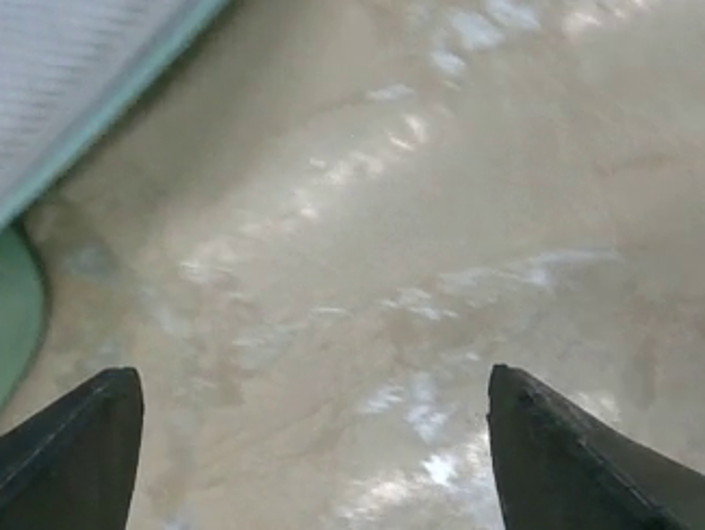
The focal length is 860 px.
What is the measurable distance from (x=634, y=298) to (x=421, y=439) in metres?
0.08

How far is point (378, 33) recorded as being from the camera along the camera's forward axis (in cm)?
23.7

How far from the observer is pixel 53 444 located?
104mm

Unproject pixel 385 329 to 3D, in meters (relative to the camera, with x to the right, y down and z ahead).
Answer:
(0.010, 0.019, 0.255)

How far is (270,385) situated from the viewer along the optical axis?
278 millimetres

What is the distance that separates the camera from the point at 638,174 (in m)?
0.22

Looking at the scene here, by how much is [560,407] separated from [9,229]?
0.785 feet

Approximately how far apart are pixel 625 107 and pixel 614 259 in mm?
38

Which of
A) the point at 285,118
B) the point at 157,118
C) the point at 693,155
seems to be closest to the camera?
the point at 693,155

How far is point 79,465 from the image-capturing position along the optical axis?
11.1cm

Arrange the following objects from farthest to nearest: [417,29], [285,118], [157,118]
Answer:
[157,118] → [285,118] → [417,29]

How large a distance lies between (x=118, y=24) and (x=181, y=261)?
0.294 feet

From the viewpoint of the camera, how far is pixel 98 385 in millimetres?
131

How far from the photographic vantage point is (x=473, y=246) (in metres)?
0.24

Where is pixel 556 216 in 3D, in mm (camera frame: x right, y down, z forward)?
(53, -13, 226)

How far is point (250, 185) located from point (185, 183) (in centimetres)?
2.5

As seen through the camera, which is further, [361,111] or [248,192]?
[248,192]

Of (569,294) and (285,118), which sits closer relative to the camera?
(569,294)

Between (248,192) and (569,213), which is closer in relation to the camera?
(569,213)

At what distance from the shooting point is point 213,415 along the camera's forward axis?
291 mm

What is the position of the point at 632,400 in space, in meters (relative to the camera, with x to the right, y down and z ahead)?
(0.074, 0.036, 0.227)

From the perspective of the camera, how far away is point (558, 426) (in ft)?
0.37

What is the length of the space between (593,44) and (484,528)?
140mm
